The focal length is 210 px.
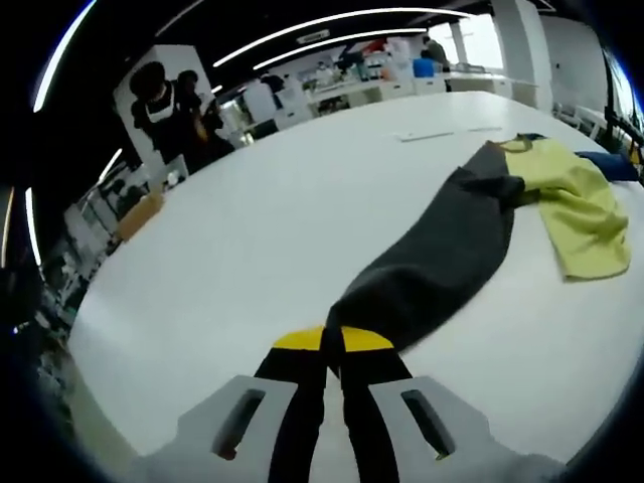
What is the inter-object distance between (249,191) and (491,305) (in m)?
0.49

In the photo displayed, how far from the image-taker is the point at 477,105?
539 mm

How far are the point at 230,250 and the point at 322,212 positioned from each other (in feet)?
0.52

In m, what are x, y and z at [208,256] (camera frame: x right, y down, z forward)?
(-0.208, 0.032, 0.324)

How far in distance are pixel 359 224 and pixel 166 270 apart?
399 millimetres

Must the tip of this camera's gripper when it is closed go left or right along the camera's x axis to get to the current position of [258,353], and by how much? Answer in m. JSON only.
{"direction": "left", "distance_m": 0.065}

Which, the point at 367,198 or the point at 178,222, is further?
the point at 178,222

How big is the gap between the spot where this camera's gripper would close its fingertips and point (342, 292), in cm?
7.4

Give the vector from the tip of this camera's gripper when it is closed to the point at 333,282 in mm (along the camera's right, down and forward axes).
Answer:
(6, -6, 85)

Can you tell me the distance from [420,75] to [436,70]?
4.780ft

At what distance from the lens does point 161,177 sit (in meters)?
1.03

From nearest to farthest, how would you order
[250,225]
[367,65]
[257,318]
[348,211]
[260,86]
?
1. [257,318]
2. [348,211]
3. [250,225]
4. [260,86]
5. [367,65]

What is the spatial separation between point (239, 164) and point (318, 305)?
2.364ft

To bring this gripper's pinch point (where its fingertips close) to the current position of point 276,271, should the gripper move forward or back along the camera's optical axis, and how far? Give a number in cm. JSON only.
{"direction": "forward", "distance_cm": 12.1}

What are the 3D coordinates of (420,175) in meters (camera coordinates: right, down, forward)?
(0.138, -0.095, 0.298)

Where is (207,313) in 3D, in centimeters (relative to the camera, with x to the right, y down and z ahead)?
(-15.6, 9.7, 22.8)

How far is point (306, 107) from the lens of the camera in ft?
6.40

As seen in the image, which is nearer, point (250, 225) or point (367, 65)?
point (250, 225)

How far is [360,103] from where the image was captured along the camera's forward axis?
12.066 feet

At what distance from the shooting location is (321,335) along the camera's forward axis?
3.75 inches

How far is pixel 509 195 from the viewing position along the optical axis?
185mm

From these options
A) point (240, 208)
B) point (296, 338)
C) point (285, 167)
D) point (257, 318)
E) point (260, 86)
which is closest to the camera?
point (296, 338)

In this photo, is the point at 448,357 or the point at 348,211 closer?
the point at 448,357

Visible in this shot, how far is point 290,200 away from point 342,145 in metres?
0.24

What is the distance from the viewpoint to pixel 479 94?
68.6cm

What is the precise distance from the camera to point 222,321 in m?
0.21

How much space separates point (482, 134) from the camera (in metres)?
0.35
